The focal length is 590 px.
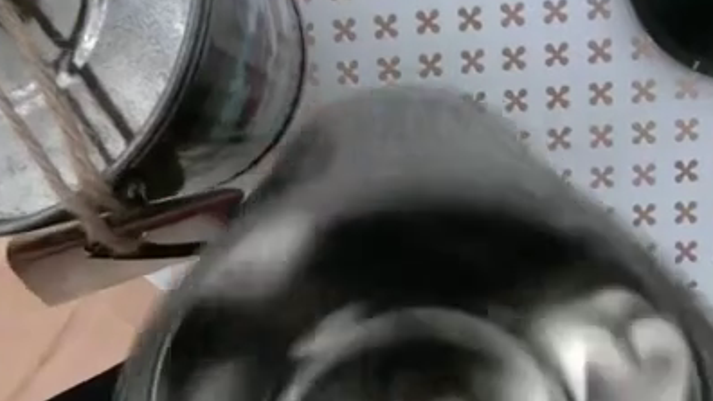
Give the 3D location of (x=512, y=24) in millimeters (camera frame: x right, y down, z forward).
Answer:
(40, -45, 155)

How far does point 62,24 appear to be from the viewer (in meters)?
0.075

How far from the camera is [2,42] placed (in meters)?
0.075

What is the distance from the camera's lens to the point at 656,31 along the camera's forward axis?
151 millimetres

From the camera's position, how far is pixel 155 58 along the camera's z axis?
0.074 m

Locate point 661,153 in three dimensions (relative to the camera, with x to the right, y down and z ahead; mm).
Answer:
(81, -12, 156)

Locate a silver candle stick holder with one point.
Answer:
[434, 347]

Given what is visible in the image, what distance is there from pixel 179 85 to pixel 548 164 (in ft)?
0.367

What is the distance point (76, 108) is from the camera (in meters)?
0.075

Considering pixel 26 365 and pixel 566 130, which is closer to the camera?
pixel 566 130

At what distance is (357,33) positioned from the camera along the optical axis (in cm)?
15.7

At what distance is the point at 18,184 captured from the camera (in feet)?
0.252

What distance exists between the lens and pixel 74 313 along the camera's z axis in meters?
0.317

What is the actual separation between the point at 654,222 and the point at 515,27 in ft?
0.210

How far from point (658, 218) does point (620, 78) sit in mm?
39

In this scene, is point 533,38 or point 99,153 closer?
point 99,153

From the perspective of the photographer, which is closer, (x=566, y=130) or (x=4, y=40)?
(x=4, y=40)

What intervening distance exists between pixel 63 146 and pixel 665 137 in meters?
0.144
